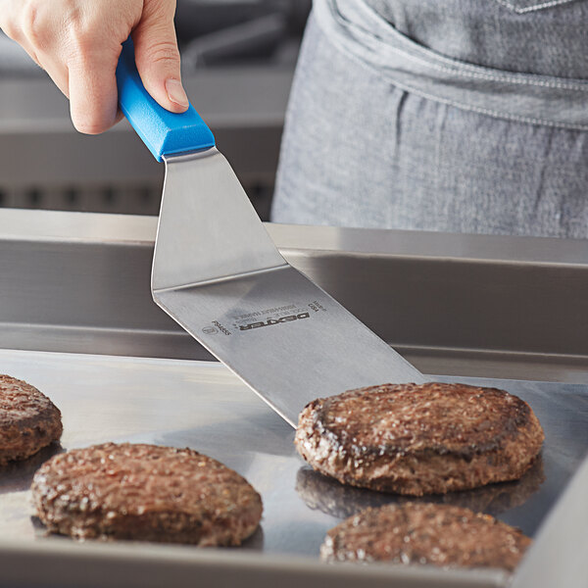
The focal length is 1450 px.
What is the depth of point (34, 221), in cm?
87.7
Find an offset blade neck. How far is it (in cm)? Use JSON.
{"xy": [207, 224], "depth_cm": 80.4}
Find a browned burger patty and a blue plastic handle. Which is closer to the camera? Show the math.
Browned burger patty: pixel (419, 438), depth ≈ 67.7 cm
Blue plastic handle: pixel (156, 116), depth ≈ 79.8 cm
Compare the depths: 67.7 < 79.8
Closer: browned burger patty
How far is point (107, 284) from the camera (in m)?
0.85
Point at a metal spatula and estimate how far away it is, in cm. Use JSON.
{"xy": [243, 273], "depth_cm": 80.7}
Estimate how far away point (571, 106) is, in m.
0.91
